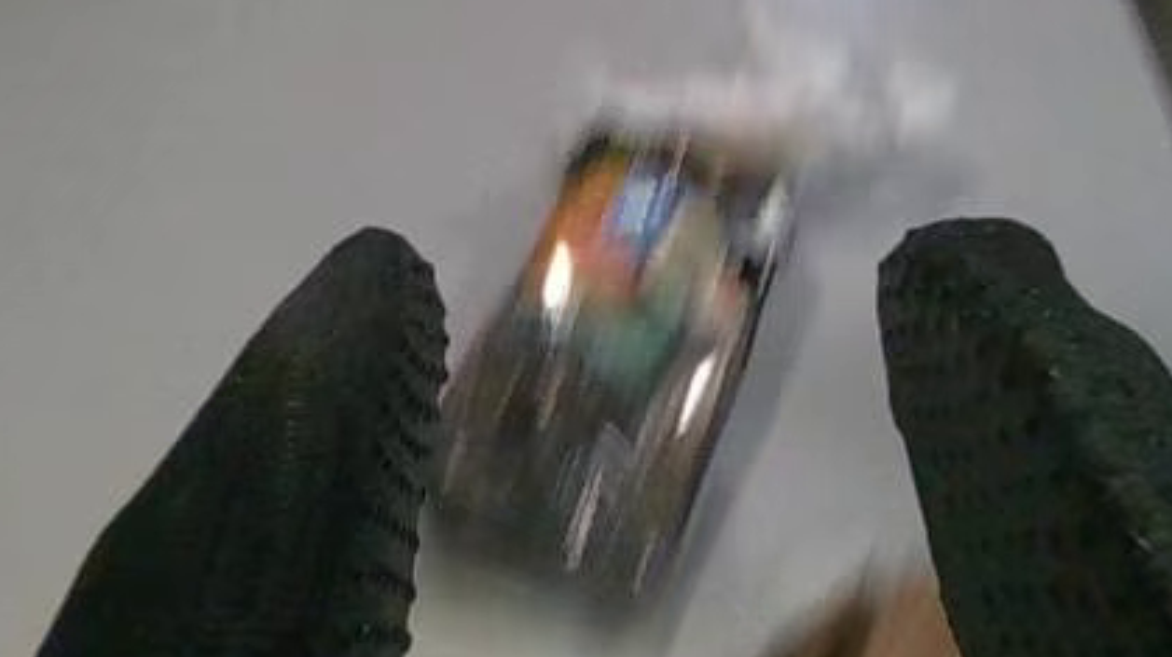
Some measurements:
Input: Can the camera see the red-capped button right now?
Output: no
Input: Tell me the width of the shiny wrapper at x=627, y=362 in the real world. Answer in millimeters. Roughly is fine. Number only.
Output: 51
